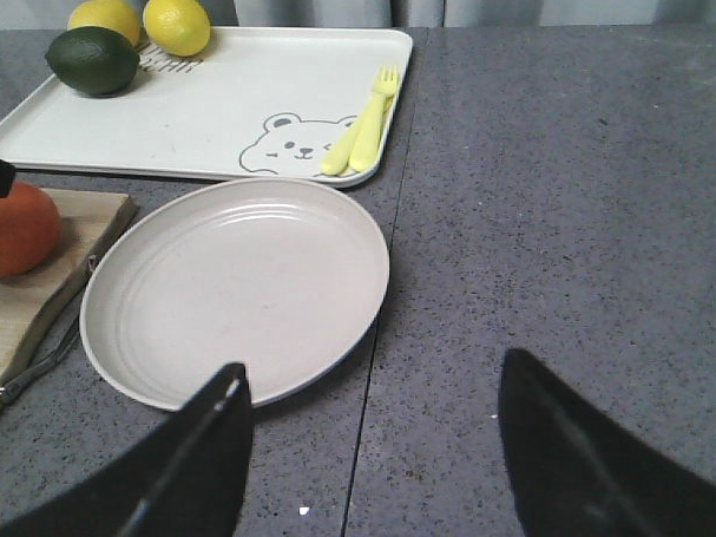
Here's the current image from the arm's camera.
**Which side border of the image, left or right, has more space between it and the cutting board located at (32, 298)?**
right

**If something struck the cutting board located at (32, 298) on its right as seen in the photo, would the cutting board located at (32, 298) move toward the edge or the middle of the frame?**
the edge

